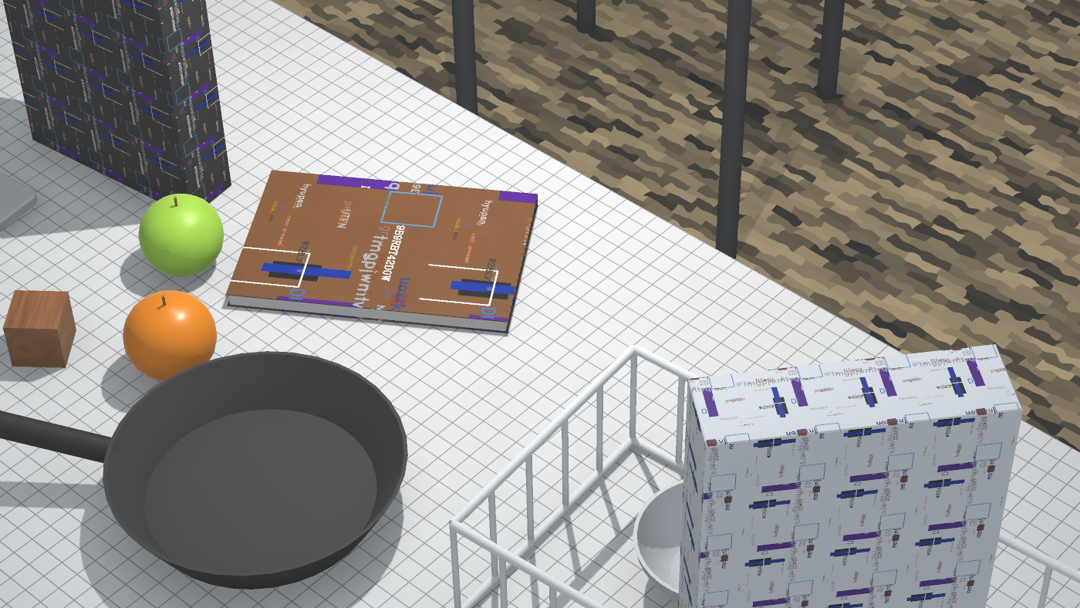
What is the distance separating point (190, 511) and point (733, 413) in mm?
541

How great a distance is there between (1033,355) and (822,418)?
149.6 cm

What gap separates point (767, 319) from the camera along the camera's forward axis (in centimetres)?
197.6

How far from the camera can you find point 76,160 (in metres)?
2.142

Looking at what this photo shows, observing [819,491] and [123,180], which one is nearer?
[819,491]

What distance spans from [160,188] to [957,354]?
859mm

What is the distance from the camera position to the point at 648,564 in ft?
5.734

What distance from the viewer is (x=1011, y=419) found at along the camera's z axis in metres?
1.475

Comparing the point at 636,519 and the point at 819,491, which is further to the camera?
the point at 636,519

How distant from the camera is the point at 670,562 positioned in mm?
1773

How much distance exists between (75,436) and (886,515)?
669mm

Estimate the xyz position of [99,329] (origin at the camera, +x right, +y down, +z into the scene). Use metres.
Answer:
(-0.380, 0.022, 1.978)

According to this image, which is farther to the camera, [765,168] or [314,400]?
[765,168]

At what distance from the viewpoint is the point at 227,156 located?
209.0 cm

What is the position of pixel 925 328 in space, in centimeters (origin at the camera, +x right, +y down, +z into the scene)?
(49.4, 3.1, 293.4)

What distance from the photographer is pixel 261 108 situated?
2198 mm

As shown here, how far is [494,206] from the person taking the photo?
2.067 meters

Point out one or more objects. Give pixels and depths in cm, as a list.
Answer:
- pan [245,466]: 185.4 cm
